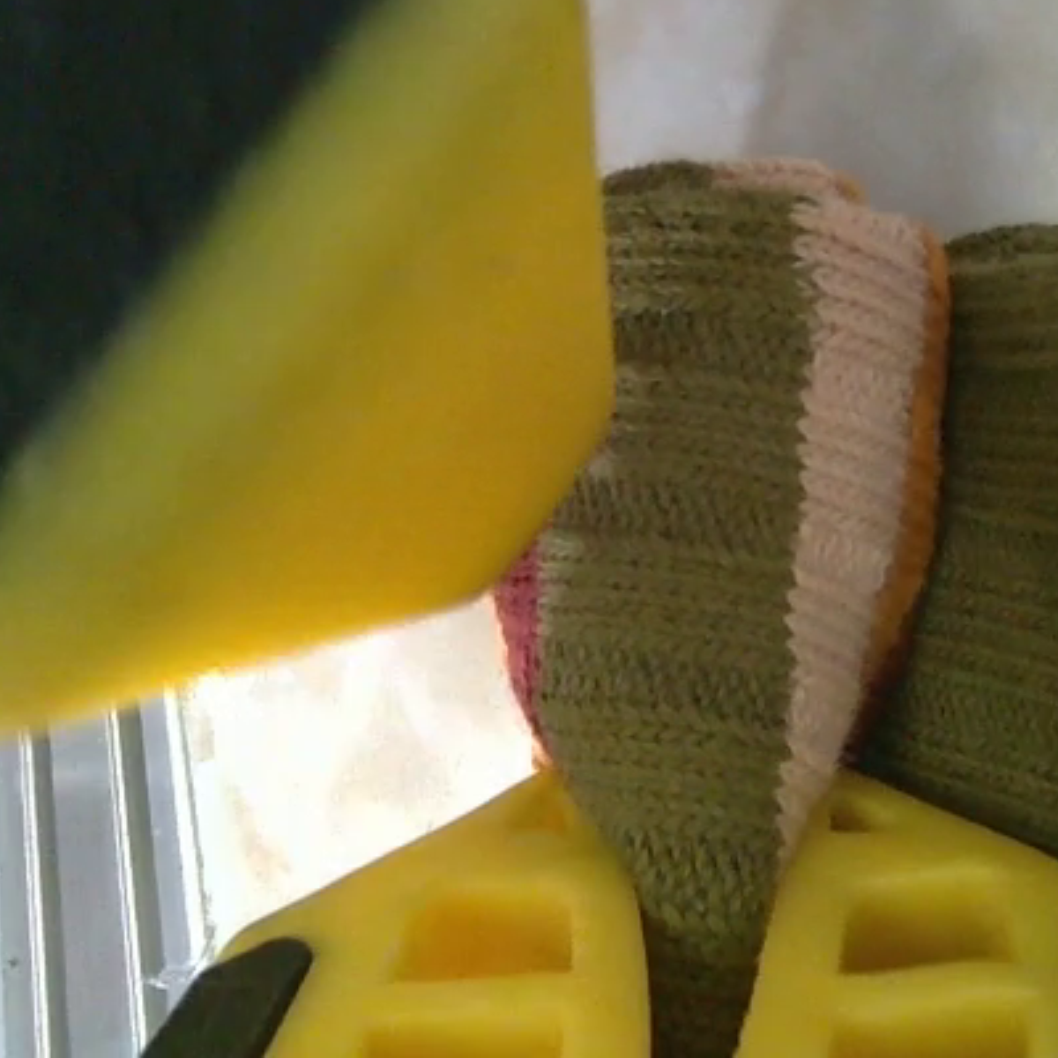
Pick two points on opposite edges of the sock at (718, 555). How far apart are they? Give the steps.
Physical size ≈ 5.2 cm
Endpoints: (632, 881), (821, 171)
Size in pixels = √((821 − 632)² + (881 − 171)²) = 735 px
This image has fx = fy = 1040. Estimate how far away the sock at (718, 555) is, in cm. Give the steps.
Distance = focal length × physical size / size in pixels = 1040 × 5.2 / 735 = 7.4 cm
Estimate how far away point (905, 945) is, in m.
0.072
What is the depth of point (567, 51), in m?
0.036
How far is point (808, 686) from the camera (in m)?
0.071
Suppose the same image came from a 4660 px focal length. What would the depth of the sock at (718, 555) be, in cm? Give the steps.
Distance = focal length × physical size / size in pixels = 4660 × 5.2 / 735 = 33.0 cm
